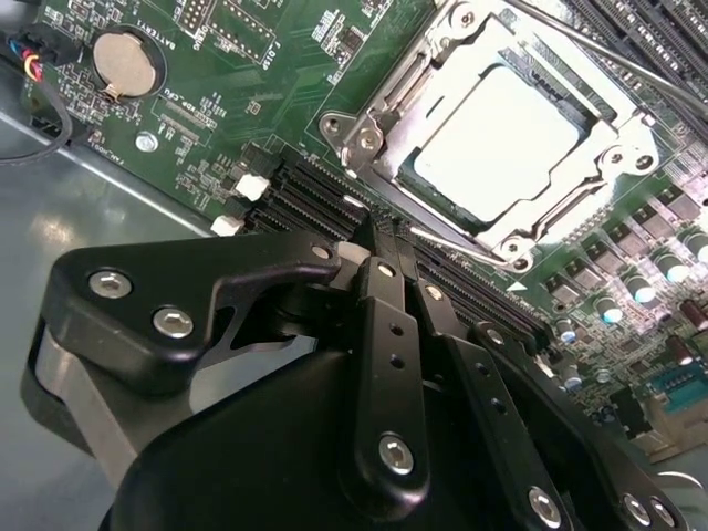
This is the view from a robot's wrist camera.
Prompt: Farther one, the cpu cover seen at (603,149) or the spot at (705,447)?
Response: the spot at (705,447)

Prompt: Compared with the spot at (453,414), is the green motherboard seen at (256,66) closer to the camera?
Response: no

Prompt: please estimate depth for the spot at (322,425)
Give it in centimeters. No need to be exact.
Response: 7 cm

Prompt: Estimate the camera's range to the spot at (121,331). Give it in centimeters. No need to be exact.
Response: 6 cm

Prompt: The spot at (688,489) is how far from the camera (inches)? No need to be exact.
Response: 7 in

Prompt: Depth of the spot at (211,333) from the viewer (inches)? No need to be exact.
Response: 3 in

